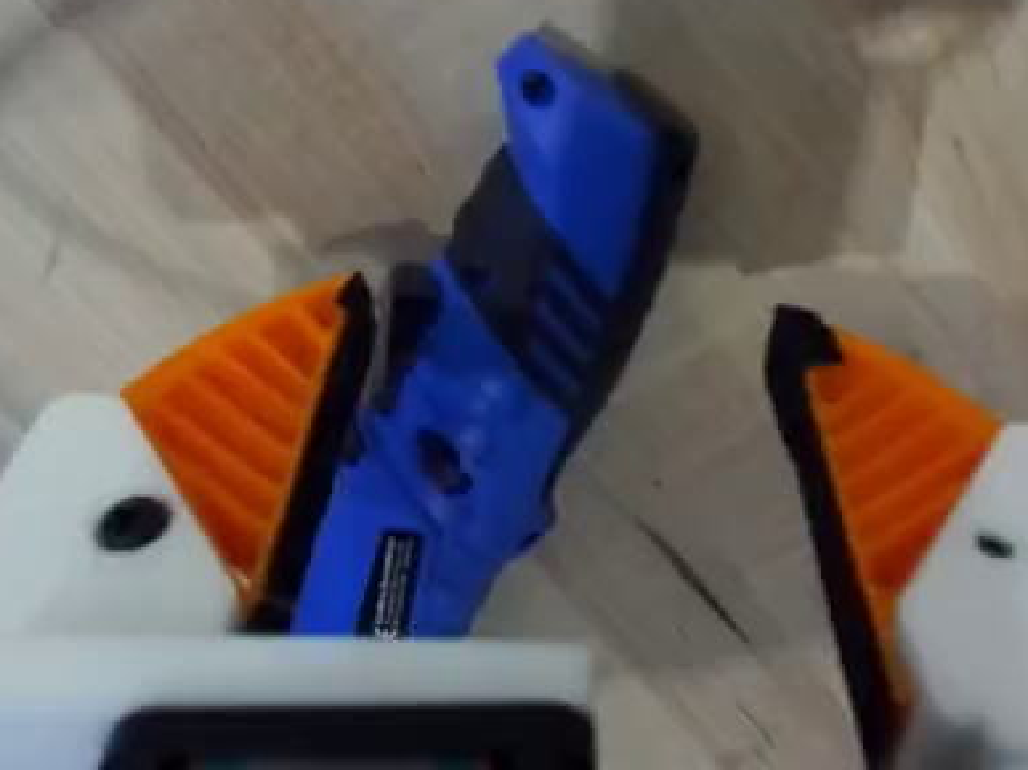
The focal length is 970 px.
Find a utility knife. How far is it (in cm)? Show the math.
Location: (490, 370)
Endpoints: (391, 317), (592, 413)
Size in pixels = sqrt((592 - 391)^2 + (413 - 317)^2) = 223 px
True size: about 4.9 cm
Distance = focal length * true size / size in pixels = 970 * 4.9 / 223 = 21.3 cm
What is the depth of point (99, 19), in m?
0.21
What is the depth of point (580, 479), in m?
0.26
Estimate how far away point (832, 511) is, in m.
0.17
